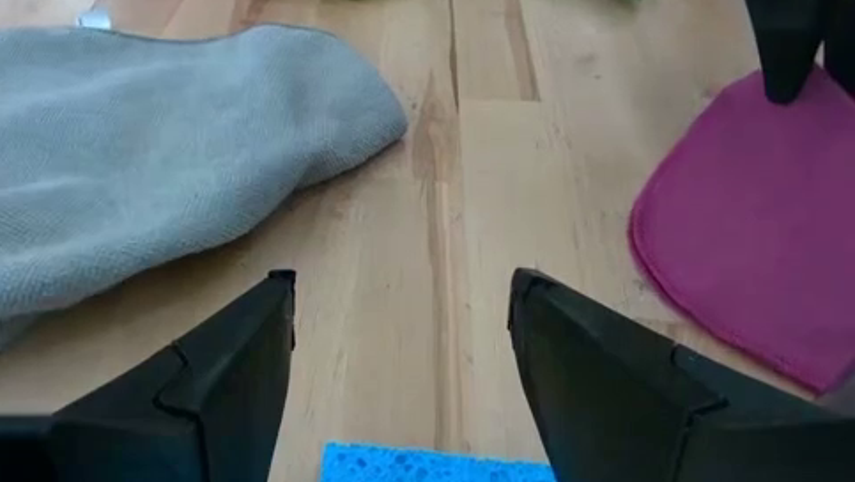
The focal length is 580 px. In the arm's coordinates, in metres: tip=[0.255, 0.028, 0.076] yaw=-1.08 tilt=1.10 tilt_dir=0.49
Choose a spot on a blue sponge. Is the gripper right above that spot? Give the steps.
Blue sponge: pixel (438, 477)
Spot straight below the gripper: (389, 447)
Offset right in the image ≈ 0.014 m
Offset up in the image ≈ -0.008 m
Image right, in the arm's axes = (cos(yaw), sin(yaw)) = (cos(-1.08), sin(-1.08)) = (0.471, -0.882)
Image up, in the arm's axes = (-sin(yaw), cos(yaw)) = (0.882, 0.471)
Move = offset right · image right + offset up · image up = 0.014 · (0.471, -0.882) + (-0.008) · (0.882, 0.471) = (0.000, -0.016) m
Target = tip + move = (0.255, 0.028) + (0.000, -0.016) = (0.255, 0.012) m
Length of the move = √(0.000² + (-0.016)²) = 0.016 m
Lined up (within 0.02 m)? 0.016 < 0.02, so yes
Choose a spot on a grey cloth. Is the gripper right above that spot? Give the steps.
Grey cloth: pixel (85, 206)
Spot straight below the gripper: (389, 447)
Offset right in the image ≈ -0.117 m
Offset up in the image ≈ 0.090 m
Image right, in the arm's axes = (cos(yaw), sin(yaw)) = (cos(-1.08), sin(-1.08)) = (0.471, -0.882)
Image up, in the arm's axes = (-sin(yaw), cos(yaw)) = (0.882, 0.471)
Move = offset right · image right + offset up · image up = -0.117 · (0.471, -0.882) + 0.090 · (0.882, 0.471) = (0.024, 0.146) m
Target = tip + move = (0.255, 0.028) + (0.024, 0.146) = (0.279, 0.174) m
Length of the move = √(0.024² + 0.146²) = 0.148 m
Lined up (within 0.02 m)? 0.148 ≥ 0.02, so no
